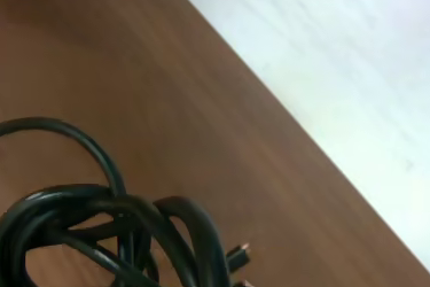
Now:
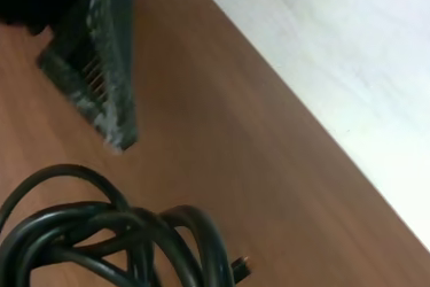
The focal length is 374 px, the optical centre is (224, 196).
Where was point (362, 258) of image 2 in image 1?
[287, 192]
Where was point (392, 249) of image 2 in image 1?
[315, 181]
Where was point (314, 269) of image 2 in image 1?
[241, 206]
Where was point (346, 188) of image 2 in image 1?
[270, 124]
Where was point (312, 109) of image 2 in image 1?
[232, 44]
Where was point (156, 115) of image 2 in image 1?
[60, 54]
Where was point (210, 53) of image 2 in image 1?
out of view
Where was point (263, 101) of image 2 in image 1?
[180, 36]
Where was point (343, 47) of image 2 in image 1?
out of view
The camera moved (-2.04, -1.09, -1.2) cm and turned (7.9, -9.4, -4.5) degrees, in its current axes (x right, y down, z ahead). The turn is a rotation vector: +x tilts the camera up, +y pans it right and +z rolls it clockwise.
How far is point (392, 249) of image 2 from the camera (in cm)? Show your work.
Match in image 1: (315, 181)
Lens distortion: small
Without the rotation = (315, 181) rotated by (-7.9, 9.4, 4.5) degrees = (383, 244)
Parallax in x = 383 - 392 = -9 px, too small to triangulate
Depth by eye ≈ 55.6 cm
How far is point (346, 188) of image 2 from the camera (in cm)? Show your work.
Match in image 1: (270, 124)
Lens distortion: small
Without the rotation = (270, 124) rotated by (-7.9, 9.4, 4.5) degrees = (337, 181)
Parallax in x = 337 - 346 = -9 px, too small to triangulate
Depth by eye ≈ 60.3 cm
